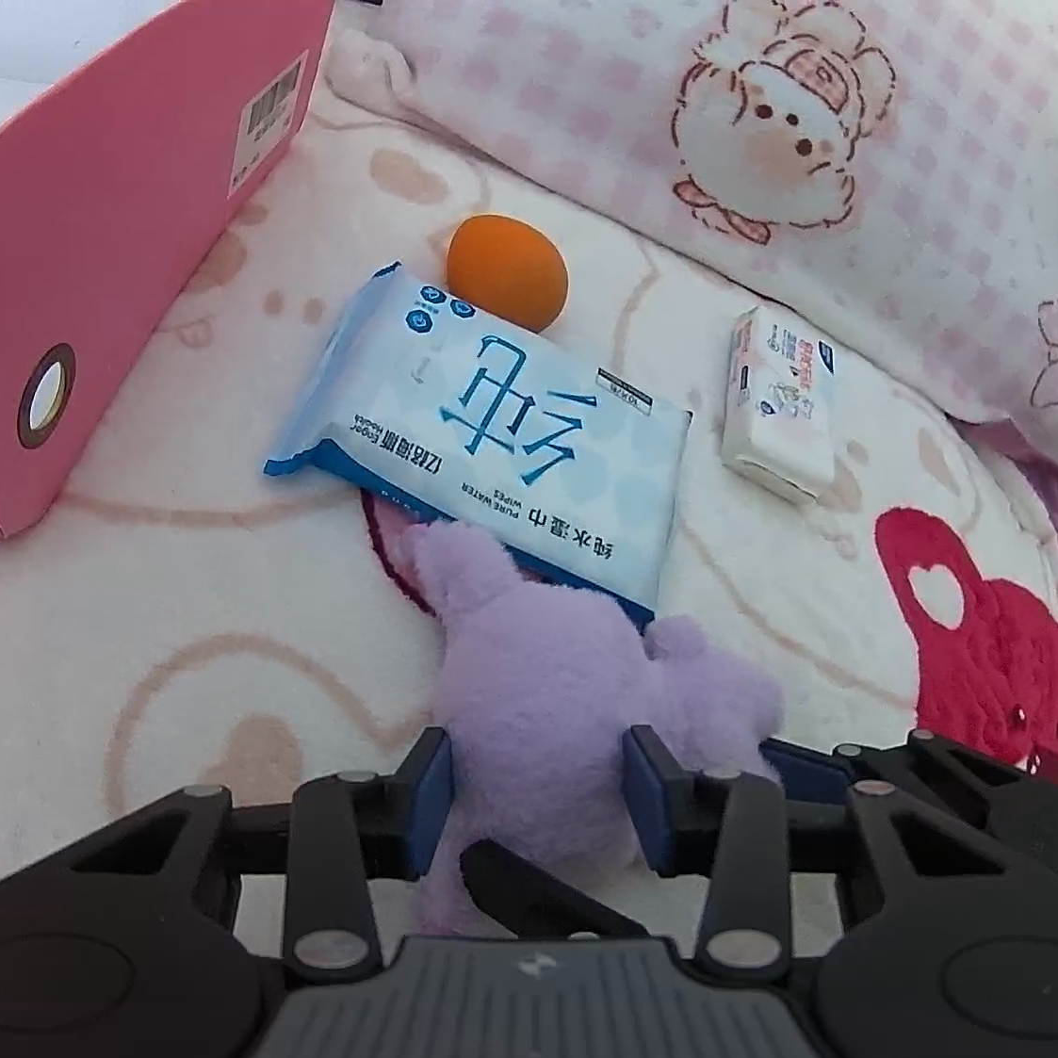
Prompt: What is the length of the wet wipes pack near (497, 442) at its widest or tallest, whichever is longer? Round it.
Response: around 0.12 m

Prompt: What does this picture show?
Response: A black gripper is around a purple plush toy on a pale patterned blanket, with two packs, an orange round object, a pink box-like item and a printed pillow nearby.

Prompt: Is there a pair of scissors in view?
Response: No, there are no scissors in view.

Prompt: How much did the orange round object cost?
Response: I can't tell its price from the photo.

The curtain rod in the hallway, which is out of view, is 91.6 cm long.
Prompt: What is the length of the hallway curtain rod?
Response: The hallway curtain rod is 91.6 cm long.

